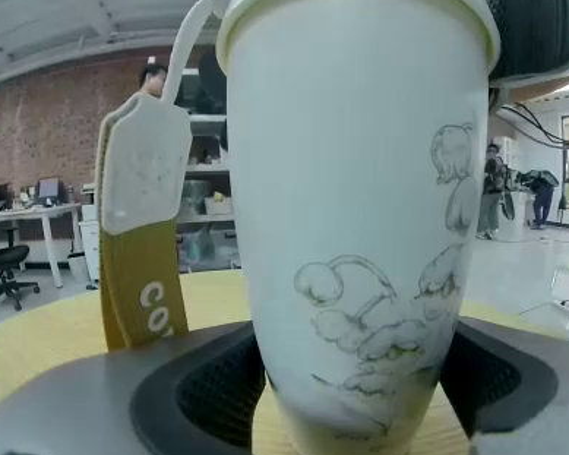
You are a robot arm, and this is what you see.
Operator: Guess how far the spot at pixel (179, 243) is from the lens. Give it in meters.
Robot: I'd say 1.93 m.
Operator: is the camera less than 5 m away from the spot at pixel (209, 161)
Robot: Yes.
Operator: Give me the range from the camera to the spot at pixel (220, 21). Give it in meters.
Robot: 2.13 m from the camera.
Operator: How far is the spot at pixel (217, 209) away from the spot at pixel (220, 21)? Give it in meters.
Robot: Around 2.31 m, point to point.
